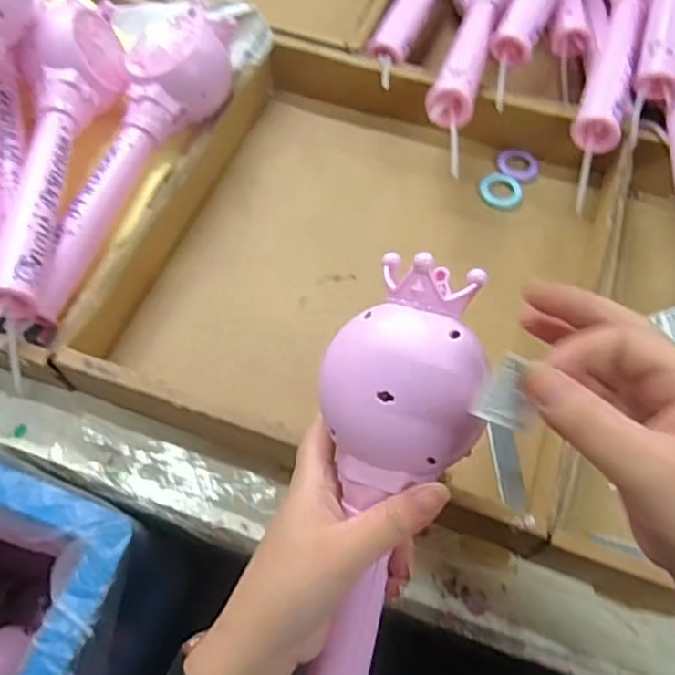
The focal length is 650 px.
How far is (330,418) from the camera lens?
1.077 ft

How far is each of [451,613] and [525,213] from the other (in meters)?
0.341

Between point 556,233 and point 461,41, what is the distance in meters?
0.192

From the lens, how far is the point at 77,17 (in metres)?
0.523

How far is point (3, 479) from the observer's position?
430 mm

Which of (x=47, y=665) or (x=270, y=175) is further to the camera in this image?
(x=270, y=175)

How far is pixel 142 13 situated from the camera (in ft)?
2.065

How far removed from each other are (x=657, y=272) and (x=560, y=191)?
0.112 metres

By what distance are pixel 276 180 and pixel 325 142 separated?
62 mm

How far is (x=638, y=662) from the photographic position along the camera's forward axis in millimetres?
408

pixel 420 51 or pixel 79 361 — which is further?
pixel 420 51

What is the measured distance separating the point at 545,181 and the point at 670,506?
416 mm

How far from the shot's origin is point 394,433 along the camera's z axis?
309mm

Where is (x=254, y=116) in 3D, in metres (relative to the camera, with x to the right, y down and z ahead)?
(-0.079, -0.212, 0.619)

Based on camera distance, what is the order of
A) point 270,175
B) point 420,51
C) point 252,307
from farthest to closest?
point 420,51 > point 270,175 > point 252,307

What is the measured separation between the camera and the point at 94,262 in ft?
1.650

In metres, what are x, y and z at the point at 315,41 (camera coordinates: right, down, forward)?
(-0.021, -0.279, 0.609)

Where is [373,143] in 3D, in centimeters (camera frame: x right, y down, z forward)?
(3.4, -18.1, 60.5)

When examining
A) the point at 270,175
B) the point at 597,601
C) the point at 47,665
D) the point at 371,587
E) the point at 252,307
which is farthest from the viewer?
the point at 270,175

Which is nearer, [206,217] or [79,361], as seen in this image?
[79,361]

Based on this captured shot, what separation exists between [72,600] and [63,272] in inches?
8.99

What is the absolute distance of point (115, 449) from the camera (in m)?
0.468

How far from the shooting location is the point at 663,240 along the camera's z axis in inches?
21.69
